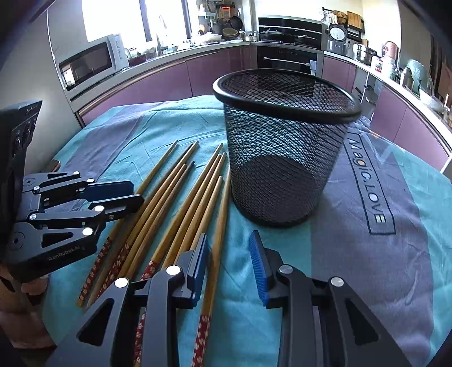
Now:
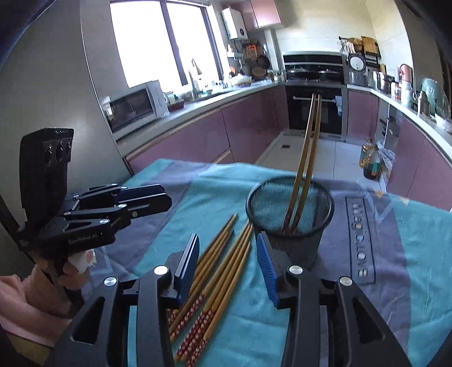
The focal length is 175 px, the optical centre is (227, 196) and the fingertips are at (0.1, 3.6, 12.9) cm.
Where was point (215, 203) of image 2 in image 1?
[170, 135]
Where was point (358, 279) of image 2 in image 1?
[377, 226]
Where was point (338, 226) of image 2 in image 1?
[339, 158]
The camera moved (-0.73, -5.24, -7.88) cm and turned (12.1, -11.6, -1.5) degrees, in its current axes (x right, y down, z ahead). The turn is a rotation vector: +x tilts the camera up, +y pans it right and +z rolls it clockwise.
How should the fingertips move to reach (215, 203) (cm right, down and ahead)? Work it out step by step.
Match in image 1: (170, 135)
Lens distortion: too large to triangulate
Depth by eye ≈ 33.6 cm
Right of the camera = (x - centre x) × depth / focal length = (215 - 227) × 33.6 / 175 = -2.3 cm
Down from the camera = (y - centre y) × depth / focal length = (203 - 196) × 33.6 / 175 = 1.3 cm
From the fingertips = (right, down, depth) - fingertips = (-2.3, 1.3, 33.6) - (0.1, 3.6, 12.9) = (-2.4, -2.3, 20.7) cm
Is that point where the fingertips would close? no
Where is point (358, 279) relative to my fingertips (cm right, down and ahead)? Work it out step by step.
Match in image 1: (377, 226)
Lens distortion: large, but it mostly cancels out here
Without the rotation = (377, 226) rotated by (-12.1, 11.6, 1.5) degrees = (467, 285)
Parallax in x = 467 - 358 = 109 px
Pixels from centre = 467 - 227 = 240 px
Depth = (focal length × move right - pixels from centre × move ahead) / parallax = (175 × (-0.73) - 240 × (-7.88)) / 109 = (-127.75 - (-1891.2)) / 109 = 1763.45 / 109 = 16.2 cm
Right of the camera ≈ 17.5 cm
Down from the camera ≈ 11.1 cm
From the fingertips = (right, down, depth) - fingertips = (17.5, 11.1, 16.2) - (0.1, 3.6, 12.9) = (17.4, 7.5, 3.3) cm
Is that point where the fingertips would close? no
